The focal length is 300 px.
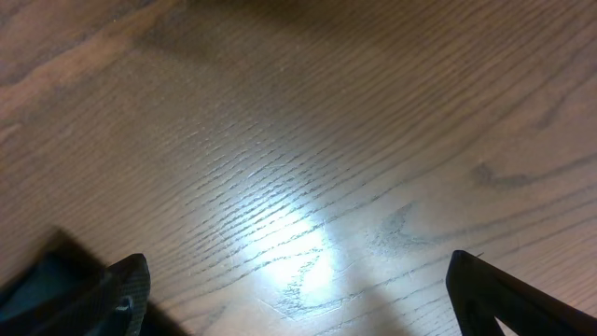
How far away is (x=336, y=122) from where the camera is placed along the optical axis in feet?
0.638

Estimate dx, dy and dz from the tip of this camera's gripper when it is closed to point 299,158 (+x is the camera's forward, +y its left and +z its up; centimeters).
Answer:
(10.6, -0.3, 4.0)

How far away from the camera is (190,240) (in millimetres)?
214

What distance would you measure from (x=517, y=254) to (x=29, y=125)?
0.352 meters

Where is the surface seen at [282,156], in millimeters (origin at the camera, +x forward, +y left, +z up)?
(199, 9, 7)

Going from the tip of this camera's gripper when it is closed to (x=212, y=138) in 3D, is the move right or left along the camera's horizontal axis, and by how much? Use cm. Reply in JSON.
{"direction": "left", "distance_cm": 5.3}

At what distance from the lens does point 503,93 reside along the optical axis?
195 millimetres

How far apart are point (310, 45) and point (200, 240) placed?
150 millimetres

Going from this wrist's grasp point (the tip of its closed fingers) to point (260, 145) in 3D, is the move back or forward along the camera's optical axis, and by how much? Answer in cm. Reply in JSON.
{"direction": "forward", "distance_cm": 10.2}

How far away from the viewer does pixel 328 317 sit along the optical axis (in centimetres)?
24.1

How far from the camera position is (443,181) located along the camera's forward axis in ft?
0.691

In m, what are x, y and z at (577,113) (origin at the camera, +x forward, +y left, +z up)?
(0.201, -0.189, 0.036)

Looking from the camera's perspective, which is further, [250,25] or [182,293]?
[182,293]

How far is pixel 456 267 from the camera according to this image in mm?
89

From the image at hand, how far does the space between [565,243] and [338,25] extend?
0.782 feet

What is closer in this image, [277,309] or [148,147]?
[148,147]

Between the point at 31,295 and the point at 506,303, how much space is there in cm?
27.8

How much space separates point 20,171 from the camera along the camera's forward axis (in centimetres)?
19.3

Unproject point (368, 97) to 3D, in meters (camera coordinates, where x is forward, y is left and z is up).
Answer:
(0.191, -0.046, 0.044)

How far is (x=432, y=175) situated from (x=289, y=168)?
99mm

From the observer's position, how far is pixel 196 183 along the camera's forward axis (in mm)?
202

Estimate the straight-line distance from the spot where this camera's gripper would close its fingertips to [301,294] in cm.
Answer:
15.2

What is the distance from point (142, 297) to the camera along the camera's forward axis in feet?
0.306

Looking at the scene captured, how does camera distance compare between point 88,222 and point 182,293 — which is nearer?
point 88,222

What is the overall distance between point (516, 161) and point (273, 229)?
0.176 meters
